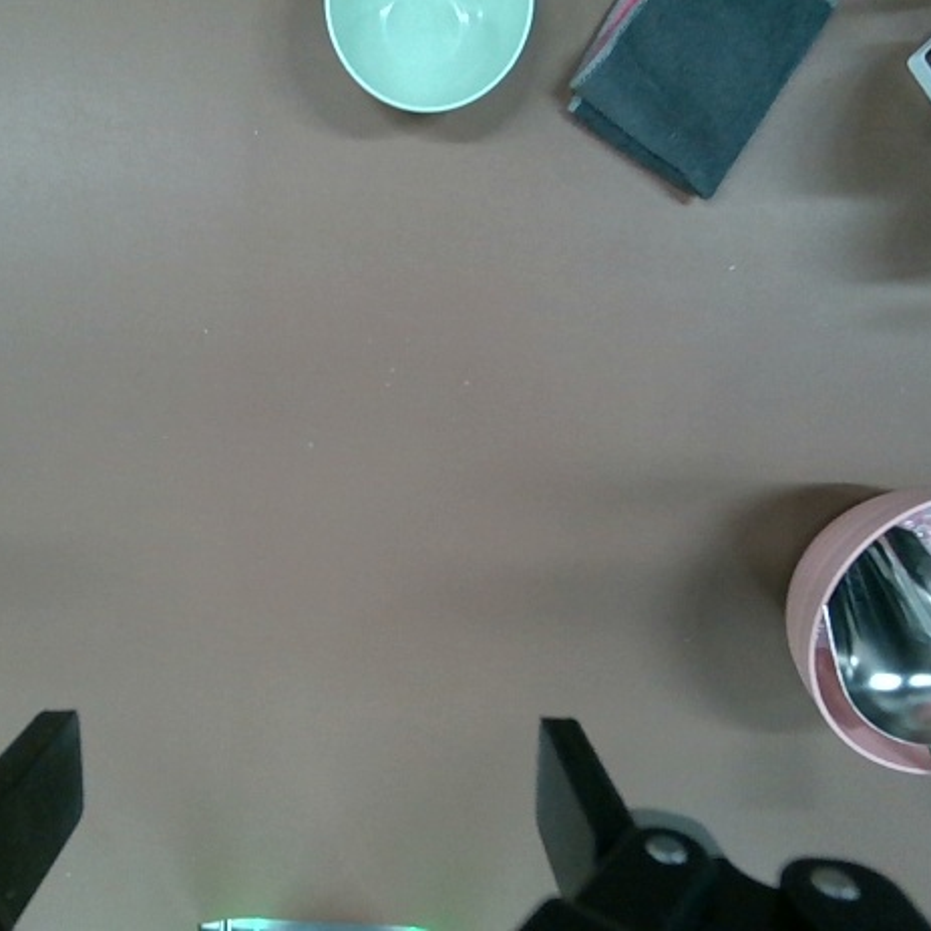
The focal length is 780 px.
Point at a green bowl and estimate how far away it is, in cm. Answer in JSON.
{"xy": [427, 37], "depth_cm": 48.3}
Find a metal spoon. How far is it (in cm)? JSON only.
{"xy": [917, 664], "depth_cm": 51.0}
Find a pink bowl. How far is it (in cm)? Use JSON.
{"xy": [837, 547], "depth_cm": 51.3}
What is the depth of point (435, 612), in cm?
58.0
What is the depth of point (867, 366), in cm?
54.0
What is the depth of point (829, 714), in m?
0.507
